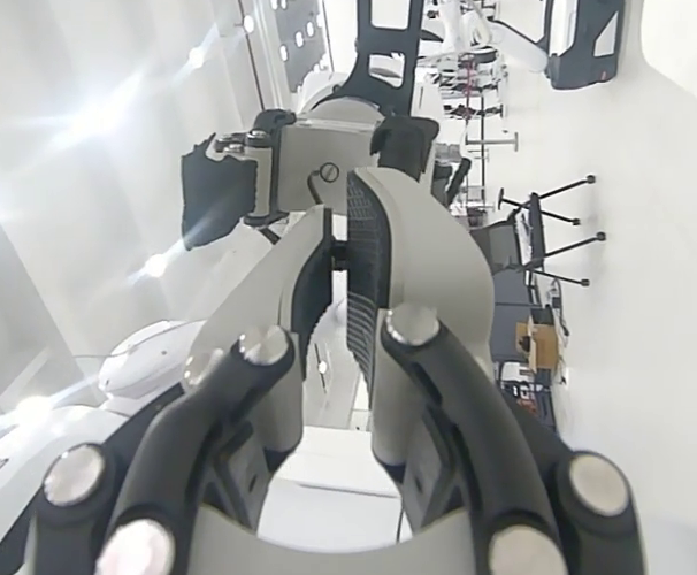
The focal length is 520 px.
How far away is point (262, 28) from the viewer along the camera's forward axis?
6.680 metres

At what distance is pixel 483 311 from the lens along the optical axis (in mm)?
110

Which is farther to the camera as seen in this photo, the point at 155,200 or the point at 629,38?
the point at 155,200

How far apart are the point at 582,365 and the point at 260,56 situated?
5.637m

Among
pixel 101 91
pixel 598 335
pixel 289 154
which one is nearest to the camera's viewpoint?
pixel 289 154

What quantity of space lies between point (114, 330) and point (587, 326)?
4.233 meters

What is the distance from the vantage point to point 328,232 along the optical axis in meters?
0.135

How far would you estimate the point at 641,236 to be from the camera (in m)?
2.553

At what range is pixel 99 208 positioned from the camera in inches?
187.53

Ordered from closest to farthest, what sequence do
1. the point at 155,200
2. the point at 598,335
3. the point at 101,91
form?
the point at 598,335 < the point at 101,91 < the point at 155,200

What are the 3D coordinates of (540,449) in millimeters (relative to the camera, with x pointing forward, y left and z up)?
(89, -31, -25)

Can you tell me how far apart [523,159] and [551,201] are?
5.066 feet

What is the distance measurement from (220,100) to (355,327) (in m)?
6.876

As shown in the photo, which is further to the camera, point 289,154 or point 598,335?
point 598,335

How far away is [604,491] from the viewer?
84mm

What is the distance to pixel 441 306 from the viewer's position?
0.108 meters

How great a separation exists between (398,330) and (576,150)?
392.8 cm

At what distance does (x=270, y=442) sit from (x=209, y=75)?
672.4cm

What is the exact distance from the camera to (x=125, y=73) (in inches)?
188.42

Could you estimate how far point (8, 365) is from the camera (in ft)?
14.041

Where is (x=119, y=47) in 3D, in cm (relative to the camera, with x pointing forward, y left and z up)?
(464.1, 226.6, 237.4)

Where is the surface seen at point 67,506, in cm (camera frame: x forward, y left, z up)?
(8.3, 4.3, -3.2)

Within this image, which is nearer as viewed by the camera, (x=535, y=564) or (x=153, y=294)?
(x=535, y=564)
